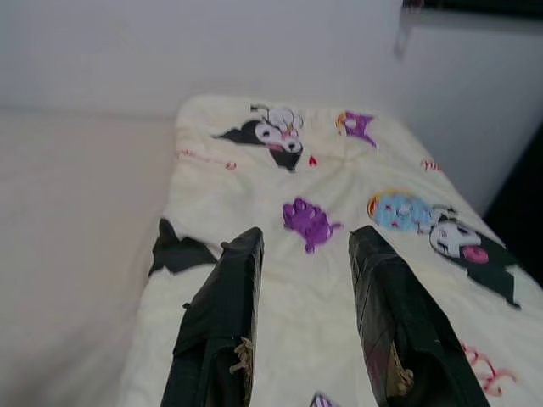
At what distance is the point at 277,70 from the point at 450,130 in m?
0.527

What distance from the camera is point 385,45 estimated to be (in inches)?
33.11

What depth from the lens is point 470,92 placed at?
2.999ft

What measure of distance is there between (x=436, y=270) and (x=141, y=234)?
18.76 inches

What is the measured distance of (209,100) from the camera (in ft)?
2.780

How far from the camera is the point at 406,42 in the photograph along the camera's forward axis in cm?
84.1

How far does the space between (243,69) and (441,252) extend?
1.998ft

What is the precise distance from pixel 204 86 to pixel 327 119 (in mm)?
324

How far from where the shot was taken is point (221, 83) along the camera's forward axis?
2.847ft

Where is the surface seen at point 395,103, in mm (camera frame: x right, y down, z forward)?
(335, -264, 922)

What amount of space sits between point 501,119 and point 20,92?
4.220 ft

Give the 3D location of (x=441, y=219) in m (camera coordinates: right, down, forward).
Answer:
(0.317, 0.033, 0.638)

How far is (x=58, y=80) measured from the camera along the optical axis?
851 mm

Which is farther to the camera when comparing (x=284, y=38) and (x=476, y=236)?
(x=284, y=38)

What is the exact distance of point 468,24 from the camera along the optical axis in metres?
0.826

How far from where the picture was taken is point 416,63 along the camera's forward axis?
2.843ft

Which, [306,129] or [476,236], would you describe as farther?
[306,129]

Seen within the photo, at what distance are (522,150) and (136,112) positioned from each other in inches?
44.22

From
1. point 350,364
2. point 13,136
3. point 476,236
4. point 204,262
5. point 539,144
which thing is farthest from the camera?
point 539,144

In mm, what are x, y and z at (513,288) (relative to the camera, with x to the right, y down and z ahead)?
(356, 128, 502)

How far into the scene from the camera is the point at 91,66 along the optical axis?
2.745 feet

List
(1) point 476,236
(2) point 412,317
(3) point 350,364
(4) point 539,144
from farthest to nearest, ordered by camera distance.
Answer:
(4) point 539,144 → (1) point 476,236 → (3) point 350,364 → (2) point 412,317

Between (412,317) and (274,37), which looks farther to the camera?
(274,37)
